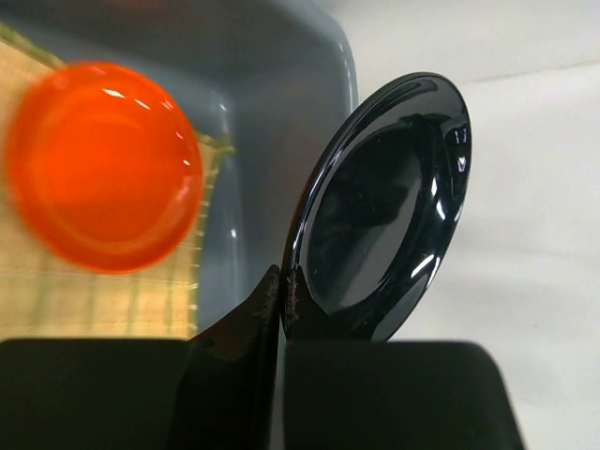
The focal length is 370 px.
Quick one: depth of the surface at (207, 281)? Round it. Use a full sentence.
The z-distance from the camera to the surface at (207, 281) is 37 centimeters.
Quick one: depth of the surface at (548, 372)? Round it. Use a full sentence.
The z-distance from the camera to the surface at (548, 372) is 55 centimeters.
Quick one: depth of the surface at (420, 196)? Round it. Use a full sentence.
The z-distance from the camera to the surface at (420, 196) is 21 centimeters.
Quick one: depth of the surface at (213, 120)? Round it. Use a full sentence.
The z-distance from the camera to the surface at (213, 120) is 38 centimeters.
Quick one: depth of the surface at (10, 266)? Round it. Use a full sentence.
The z-distance from the camera to the surface at (10, 266) is 22 centimeters.
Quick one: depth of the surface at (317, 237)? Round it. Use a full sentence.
The z-distance from the camera to the surface at (317, 237) is 16 centimeters.
